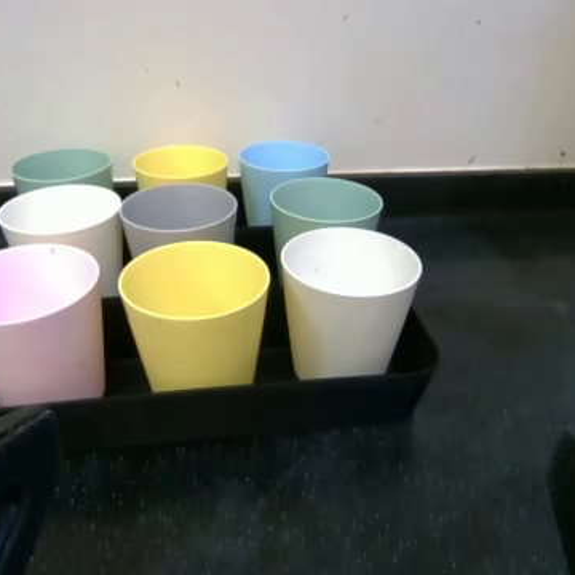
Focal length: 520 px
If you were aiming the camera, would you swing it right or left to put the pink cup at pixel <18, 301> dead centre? left
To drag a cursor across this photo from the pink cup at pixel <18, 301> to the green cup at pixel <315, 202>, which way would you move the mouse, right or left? right
